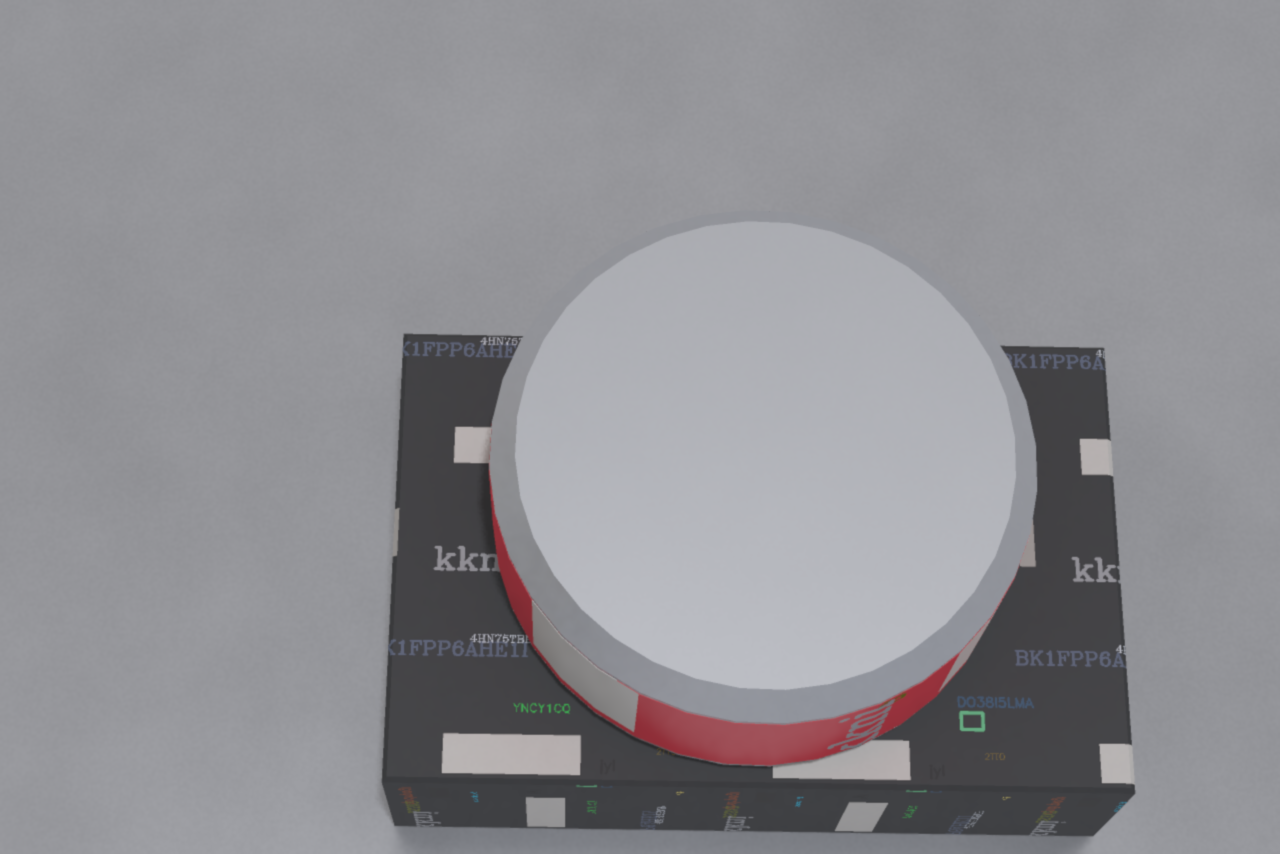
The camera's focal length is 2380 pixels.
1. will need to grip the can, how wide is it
I'd estimate 8 centimeters.
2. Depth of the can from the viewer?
Around 36 centimeters.
